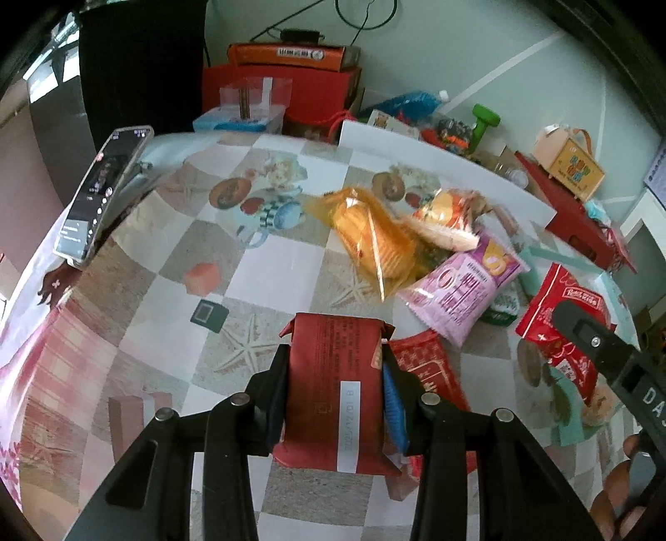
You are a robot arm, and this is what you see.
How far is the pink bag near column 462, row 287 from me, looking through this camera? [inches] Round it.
7 in
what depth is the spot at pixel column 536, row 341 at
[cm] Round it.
11 cm
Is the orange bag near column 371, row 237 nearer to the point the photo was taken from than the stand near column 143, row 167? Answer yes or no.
yes
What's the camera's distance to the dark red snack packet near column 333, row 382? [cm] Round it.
10 cm
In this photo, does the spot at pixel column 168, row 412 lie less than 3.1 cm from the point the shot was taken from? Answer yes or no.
no
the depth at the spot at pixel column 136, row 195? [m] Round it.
0.22 m
